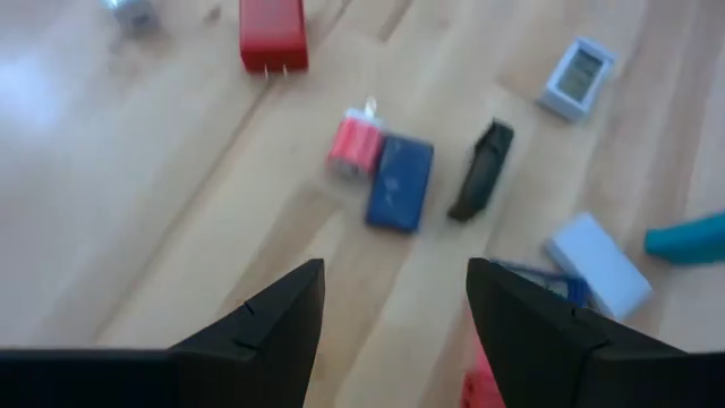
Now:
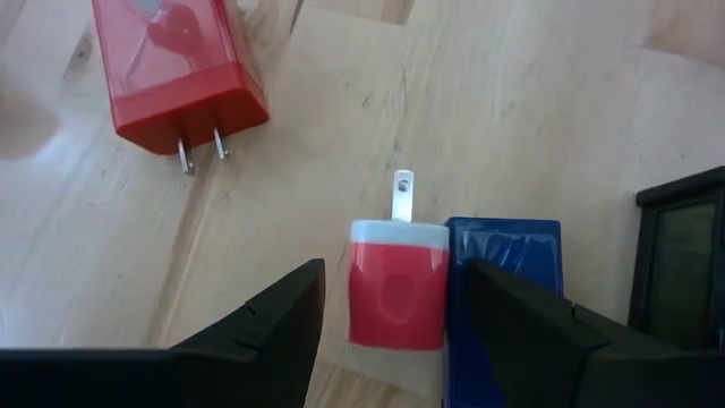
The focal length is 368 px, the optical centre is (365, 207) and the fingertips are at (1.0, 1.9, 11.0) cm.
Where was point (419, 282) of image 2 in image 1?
[369, 141]
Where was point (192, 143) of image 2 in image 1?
[268, 70]
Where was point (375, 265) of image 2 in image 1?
[352, 128]
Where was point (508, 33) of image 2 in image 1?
[434, 59]
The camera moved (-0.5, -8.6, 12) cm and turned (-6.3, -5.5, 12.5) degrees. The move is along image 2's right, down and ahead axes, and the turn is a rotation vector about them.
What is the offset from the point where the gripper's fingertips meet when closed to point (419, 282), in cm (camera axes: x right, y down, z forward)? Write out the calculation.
In image 1: (369, 141)
Lens distortion: small
With the camera's turn undone = (369, 141) rotated by (6.3, 5.5, -12.5) degrees = (385, 95)
Disparity in y = 95 - 282 = -187 px
Pixels from centre = 95 - 207 = -112 px
Depth = (focal length * move down - pixels from centre * move ahead) / disparity = (368 * (-8.6) - (-112) * 12) / (-187) = (-3164.8 - (-1344)) / (-187) = -1820.8 / (-187) = 9.7 cm
Right of the camera = (x - centre x) * depth / focal length = (419 - 365) * 9.7 / 368 = 1.4 cm
Down from the camera = (y - centre y) * depth / focal length = (282 - 207) * 9.7 / 368 = 2.0 cm
From the fingertips = (right, down, depth) - fingertips = (1.4, 2.0, 9.7) - (1.0, 1.9, 11.0) = (0.4, 0.1, -1.3) cm
Is that point where the fingertips would close? yes
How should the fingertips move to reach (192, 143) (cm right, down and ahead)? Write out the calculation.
In image 1: (268, 70)
Lens distortion: small
With the camera's turn undone = (268, 70) rotated by (6.3, 5.5, -12.5) degrees = (269, 48)
Disparity in y = 48 - 143 = -95 px
Pixels from centre = 48 - 207 = -159 px
Depth = (focal length * move down - pixels from centre * move ahead) / disparity = (368 * (-8.6) - (-159) * 12) / (-95) = (-3164.8 - (-1908)) / (-95) = -1256.8 / (-95) = 13.2 cm
Right of the camera = (x - centre x) * depth / focal length = (192 - 365) * 13.2 / 368 = -6.2 cm
Down from the camera = (y - centre y) * depth / focal length = (143 - 207) * 13.2 / 368 = -2.3 cm
From the fingertips = (right, down, depth) - fingertips = (-6.2, -2.3, 13.2) - (1.0, 1.9, 11.0) = (-7.2, -4.2, 2.2) cm
Is that point where the fingertips would close? no
